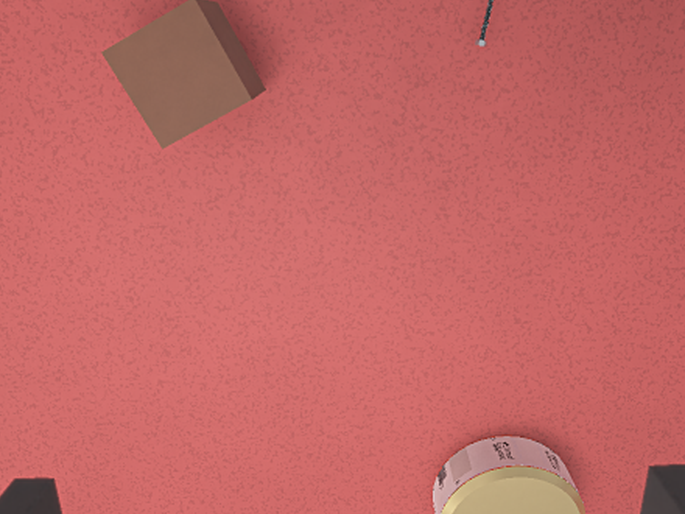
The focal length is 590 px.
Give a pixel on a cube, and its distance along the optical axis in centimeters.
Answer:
(184,70), 24.5 centimeters

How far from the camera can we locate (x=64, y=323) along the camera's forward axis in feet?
1.111

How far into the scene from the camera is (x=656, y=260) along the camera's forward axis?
320mm

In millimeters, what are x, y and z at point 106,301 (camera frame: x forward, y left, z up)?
(333, 131, -24)

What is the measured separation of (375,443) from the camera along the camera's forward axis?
365 millimetres

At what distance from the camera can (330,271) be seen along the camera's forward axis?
325 millimetres

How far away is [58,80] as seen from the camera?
0.291 metres

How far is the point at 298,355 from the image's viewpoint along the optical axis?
1.129 ft

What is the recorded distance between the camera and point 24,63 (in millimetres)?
289

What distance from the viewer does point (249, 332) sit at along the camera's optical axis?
1.112ft

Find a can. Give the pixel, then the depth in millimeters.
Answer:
(508, 510), 337 millimeters

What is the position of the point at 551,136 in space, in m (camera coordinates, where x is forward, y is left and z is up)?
(0.297, -0.106, 0.061)

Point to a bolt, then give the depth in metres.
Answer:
(486, 19), 0.275 metres
